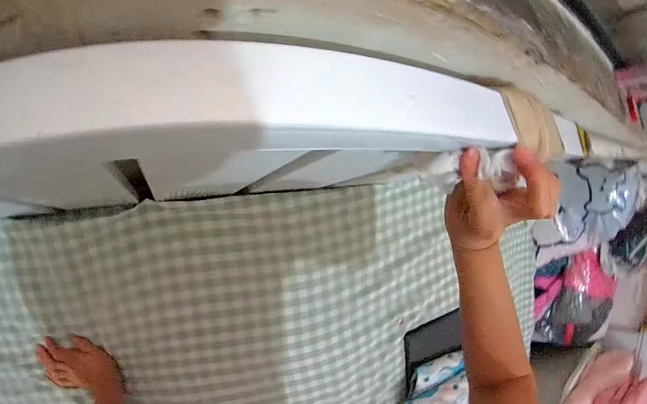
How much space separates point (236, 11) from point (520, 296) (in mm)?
1024

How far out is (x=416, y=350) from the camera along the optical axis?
0.632 metres

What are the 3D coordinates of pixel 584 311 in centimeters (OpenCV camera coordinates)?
(96.2, 37.4, 84.3)

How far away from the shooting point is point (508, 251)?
0.809 meters

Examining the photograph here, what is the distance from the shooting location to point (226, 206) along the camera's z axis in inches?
18.62

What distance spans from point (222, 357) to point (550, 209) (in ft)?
1.626

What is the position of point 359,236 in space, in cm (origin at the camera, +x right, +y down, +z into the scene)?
(6.4, 6.1, 58.0)

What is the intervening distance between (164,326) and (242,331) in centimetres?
12.9

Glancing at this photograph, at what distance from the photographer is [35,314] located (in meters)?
0.337

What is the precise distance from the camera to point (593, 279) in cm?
82.5

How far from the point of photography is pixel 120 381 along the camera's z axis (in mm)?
403

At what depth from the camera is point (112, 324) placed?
1.332 ft

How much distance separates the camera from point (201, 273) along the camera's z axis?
1.534ft

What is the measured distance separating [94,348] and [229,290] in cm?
26.2

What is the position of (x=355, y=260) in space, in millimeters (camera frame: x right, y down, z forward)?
(58, 106, 582)

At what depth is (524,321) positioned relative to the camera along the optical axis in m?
0.837
